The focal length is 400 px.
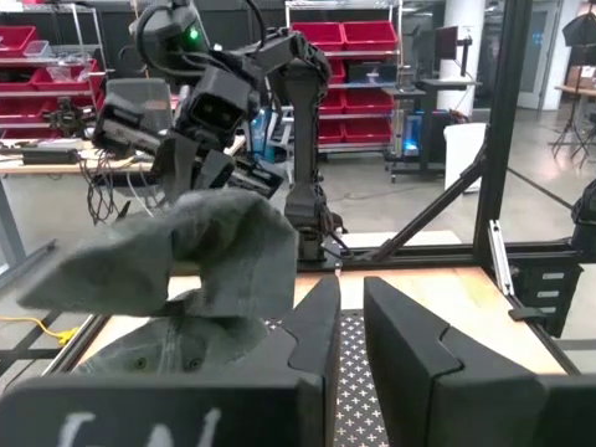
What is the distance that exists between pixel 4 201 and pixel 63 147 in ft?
2.551

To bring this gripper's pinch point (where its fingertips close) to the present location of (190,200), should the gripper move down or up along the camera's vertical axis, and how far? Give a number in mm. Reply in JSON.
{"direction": "up", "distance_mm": 36}

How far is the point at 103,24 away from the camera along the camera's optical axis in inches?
167.34

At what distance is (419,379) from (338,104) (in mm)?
4205

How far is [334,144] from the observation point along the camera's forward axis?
4310 millimetres

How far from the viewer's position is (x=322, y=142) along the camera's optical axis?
4.354 metres

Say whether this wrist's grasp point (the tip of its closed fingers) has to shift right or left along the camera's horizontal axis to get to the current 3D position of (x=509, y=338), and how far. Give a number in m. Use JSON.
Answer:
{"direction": "right", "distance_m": 0.325}

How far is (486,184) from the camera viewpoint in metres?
0.765

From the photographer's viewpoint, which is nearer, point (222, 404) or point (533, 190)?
point (222, 404)

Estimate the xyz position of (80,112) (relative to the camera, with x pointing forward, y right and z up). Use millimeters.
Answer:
(2627, -1388, 710)

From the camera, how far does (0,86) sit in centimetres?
364.0

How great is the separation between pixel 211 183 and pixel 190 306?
5.07 inches

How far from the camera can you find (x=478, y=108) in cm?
392.6

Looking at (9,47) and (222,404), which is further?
(9,47)

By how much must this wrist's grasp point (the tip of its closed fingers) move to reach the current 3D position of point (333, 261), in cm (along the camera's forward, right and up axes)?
(73.3, 6.0, -5.9)

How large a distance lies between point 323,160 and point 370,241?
3825mm

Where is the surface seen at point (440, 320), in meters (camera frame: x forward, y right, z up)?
(0.075, 0.027, -0.019)

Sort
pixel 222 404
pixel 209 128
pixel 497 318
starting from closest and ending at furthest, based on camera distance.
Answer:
1. pixel 222 404
2. pixel 209 128
3. pixel 497 318

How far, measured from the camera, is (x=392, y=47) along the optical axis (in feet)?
11.918

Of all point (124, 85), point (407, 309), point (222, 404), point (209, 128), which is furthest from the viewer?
point (124, 85)

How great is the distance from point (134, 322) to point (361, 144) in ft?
12.405

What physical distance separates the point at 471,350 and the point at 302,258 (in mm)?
781

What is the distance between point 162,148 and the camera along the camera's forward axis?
0.379 metres

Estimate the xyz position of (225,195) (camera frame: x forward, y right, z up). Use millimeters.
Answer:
(291, -51, 20)

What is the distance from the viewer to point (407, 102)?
3.851 m

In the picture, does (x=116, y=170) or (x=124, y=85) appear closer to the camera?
(x=116, y=170)

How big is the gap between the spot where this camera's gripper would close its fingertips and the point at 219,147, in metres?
0.325
